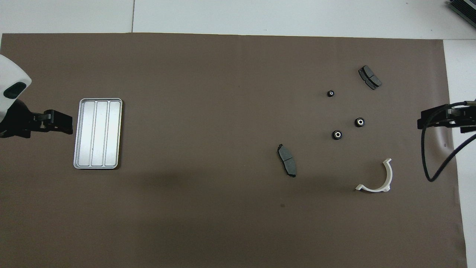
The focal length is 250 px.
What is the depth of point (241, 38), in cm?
93.2
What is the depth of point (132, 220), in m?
0.83
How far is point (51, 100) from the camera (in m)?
0.89
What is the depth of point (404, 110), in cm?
89.2
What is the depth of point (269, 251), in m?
0.83
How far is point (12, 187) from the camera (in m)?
0.84
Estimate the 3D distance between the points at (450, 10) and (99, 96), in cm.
132.9
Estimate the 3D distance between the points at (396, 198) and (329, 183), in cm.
22.9
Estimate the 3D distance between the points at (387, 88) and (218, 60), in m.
0.61
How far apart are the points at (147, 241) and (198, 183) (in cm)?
24.4
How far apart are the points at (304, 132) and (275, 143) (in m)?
0.11
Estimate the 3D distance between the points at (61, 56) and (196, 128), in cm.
56.2
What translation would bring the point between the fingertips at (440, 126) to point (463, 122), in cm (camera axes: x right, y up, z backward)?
-2.5, 0.5, 8.6
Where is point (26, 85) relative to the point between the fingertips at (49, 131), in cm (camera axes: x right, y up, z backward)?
8.0, 7.4, 15.8
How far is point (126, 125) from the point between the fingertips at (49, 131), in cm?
30.7
